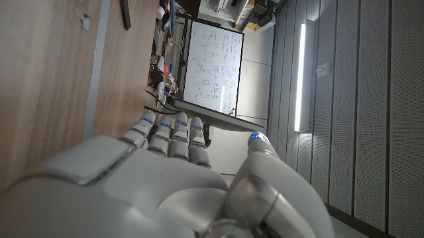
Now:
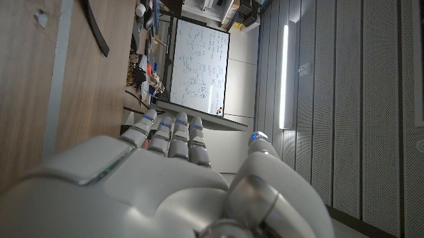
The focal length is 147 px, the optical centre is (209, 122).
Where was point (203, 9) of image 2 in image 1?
[217, 10]
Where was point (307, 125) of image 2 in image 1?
[325, 128]
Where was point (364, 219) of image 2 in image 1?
[390, 232]
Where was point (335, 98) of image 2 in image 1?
[358, 100]
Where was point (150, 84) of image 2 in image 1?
[165, 85]
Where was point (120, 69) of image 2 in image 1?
[143, 69]
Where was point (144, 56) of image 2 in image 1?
[161, 57]
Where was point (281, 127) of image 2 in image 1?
[297, 129]
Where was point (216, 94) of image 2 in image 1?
[228, 95]
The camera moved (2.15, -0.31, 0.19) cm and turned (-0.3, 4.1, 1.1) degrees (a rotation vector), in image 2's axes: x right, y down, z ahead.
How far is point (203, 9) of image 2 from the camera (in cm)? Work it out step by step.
Match in image 1: (217, 10)
Lens distortion: small, but non-square pixels can throw off triangulation
Depth by eye ≈ 212.8 cm
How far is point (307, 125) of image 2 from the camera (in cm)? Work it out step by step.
Match in image 1: (325, 128)
Lens distortion: small
Corrected for the turn = (325, 128) rotated by (0.3, -4.1, -1.1) degrees = (309, 125)
Shift in x = 309 - 307 = 2 px, too small to triangulate
Depth by eye ≈ 154.9 cm
